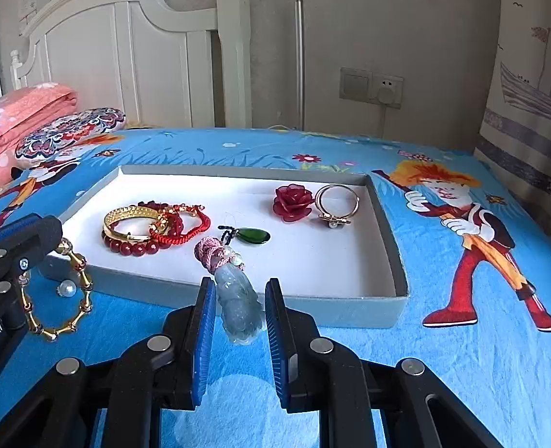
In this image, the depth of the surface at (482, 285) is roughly 217 mm.
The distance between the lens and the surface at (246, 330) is 120 mm.
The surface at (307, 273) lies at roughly 230 mm from the camera.
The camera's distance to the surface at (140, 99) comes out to 945 mm.
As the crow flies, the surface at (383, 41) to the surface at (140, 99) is 844 mm.
